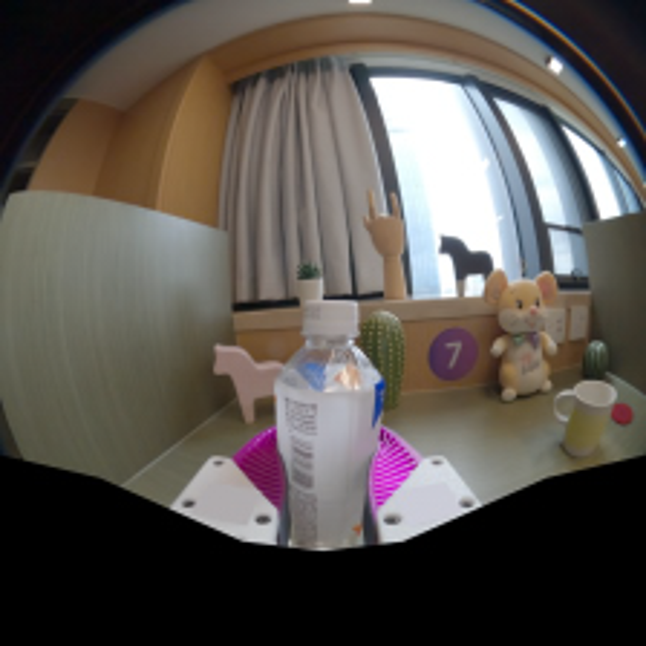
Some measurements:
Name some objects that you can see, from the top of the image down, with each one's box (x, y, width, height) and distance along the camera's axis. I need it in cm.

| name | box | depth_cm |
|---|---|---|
| gray curtain | [219, 58, 165, 245] | 77.9 |
| wooden hand model | [363, 190, 44, 110] | 56.9 |
| black horse figurine | [438, 236, 55, 61] | 51.6 |
| small potted plant | [297, 262, 26, 44] | 54.3 |
| mouse plush toy | [485, 268, 72, 133] | 36.0 |
| green cactus decoration | [360, 311, 47, 99] | 42.9 |
| purple round sign | [430, 329, 49, 52] | 48.1 |
| pink horse figurine | [213, 343, 70, 81] | 43.9 |

